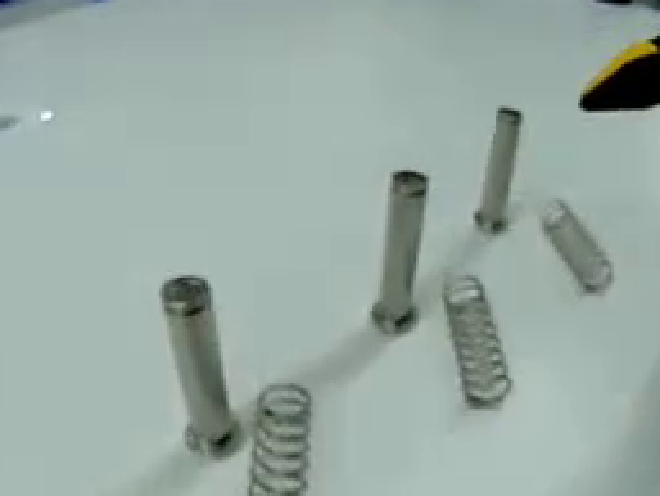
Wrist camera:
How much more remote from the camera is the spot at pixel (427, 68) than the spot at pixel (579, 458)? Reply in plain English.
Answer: Roughly 32.9 centimeters farther from the camera.
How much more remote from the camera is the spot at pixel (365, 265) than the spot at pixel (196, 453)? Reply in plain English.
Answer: Roughly 7.9 centimeters farther from the camera.
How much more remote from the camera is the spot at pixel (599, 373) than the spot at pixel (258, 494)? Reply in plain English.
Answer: Roughly 4.0 centimeters farther from the camera.
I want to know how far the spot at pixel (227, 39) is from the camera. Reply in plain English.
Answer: Depth: 56.1 centimeters.
